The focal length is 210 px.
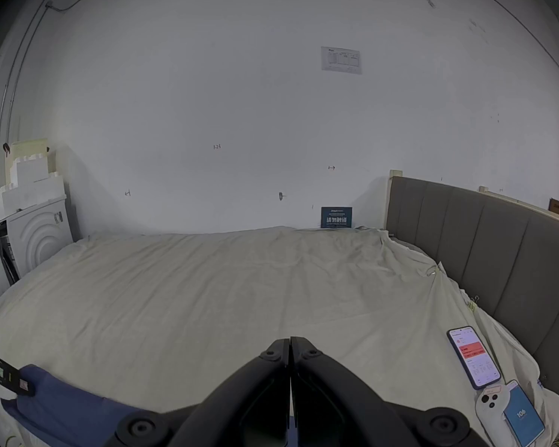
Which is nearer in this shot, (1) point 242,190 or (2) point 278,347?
(2) point 278,347

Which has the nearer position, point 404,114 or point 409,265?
point 409,265

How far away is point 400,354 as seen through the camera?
0.313 metres

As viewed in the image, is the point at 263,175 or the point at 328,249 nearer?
the point at 328,249

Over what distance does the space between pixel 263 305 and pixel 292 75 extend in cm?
110.7

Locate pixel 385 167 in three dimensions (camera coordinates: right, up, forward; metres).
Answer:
(0.588, 0.331, 1.082)

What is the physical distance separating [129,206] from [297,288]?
4.050ft

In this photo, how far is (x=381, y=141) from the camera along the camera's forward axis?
1.047 m

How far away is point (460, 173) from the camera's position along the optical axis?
3.454 feet

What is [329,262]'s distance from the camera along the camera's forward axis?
2.309 ft

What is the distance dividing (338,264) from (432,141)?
1.032 m

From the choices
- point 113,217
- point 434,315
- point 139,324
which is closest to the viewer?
point 434,315

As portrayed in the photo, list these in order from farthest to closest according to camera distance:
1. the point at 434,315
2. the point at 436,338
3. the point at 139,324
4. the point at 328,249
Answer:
1. the point at 328,249
2. the point at 139,324
3. the point at 434,315
4. the point at 436,338

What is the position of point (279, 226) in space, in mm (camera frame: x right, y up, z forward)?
(1, -16, 1178)

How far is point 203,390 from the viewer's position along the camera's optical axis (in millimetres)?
272

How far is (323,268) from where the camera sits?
0.666 metres

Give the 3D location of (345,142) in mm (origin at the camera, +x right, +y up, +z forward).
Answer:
(344, 441, 1060)

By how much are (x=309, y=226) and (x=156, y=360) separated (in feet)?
3.250

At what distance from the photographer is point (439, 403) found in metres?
0.192

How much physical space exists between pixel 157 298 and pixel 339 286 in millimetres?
526

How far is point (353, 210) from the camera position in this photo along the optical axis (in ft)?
3.784

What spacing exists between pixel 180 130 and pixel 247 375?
50.24 inches

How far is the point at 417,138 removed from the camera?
102.4 centimetres
